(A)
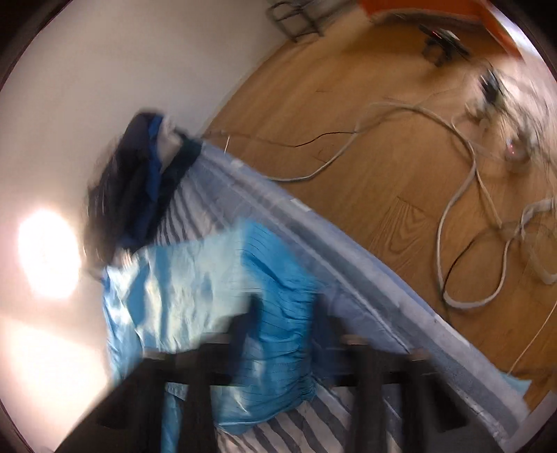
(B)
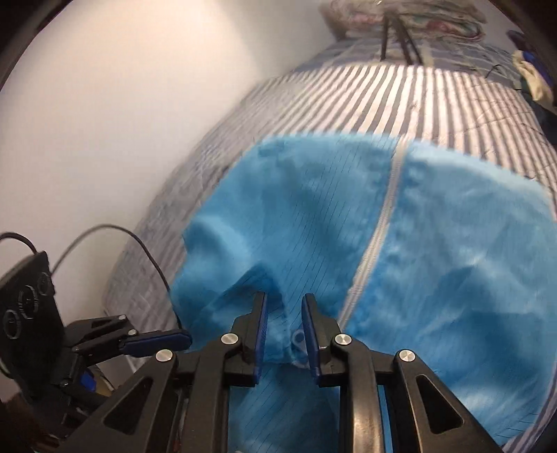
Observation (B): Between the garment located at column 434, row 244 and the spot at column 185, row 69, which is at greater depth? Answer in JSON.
{"result": "spot at column 185, row 69"}
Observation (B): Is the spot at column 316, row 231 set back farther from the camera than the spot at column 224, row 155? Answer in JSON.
{"result": false}
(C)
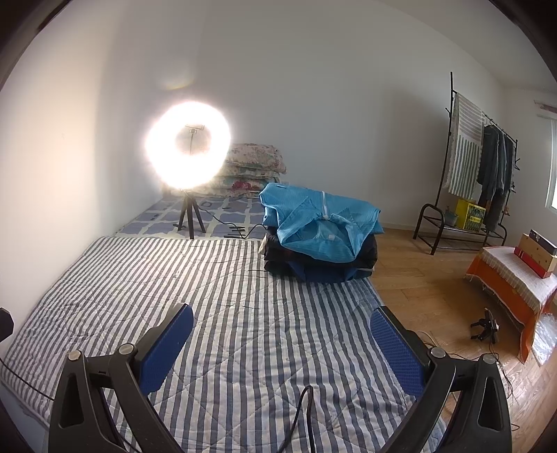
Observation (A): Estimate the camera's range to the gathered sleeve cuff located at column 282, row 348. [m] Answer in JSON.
{"result_m": 0.103}
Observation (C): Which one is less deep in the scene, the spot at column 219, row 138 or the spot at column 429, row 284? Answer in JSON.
{"result": "spot at column 219, row 138"}
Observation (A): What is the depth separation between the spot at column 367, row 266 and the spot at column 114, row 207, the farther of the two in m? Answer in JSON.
{"result_m": 0.157}
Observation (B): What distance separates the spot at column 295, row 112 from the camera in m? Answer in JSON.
{"result_m": 0.320}
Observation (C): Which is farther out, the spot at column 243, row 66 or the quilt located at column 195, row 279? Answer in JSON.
{"result": "spot at column 243, row 66"}
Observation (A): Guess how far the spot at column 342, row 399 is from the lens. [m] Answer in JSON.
{"result_m": 0.108}
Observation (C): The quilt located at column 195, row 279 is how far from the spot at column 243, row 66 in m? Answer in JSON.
{"result_m": 1.742}
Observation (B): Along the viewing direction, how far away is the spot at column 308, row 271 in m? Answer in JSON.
{"result_m": 0.142}
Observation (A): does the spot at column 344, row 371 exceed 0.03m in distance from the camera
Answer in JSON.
{"result": true}
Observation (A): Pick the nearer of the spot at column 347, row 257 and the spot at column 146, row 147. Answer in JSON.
{"result": "spot at column 347, row 257"}
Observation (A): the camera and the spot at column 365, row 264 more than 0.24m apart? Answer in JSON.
{"result": false}
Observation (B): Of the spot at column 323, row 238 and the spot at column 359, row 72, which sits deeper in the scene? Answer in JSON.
{"result": "spot at column 359, row 72"}
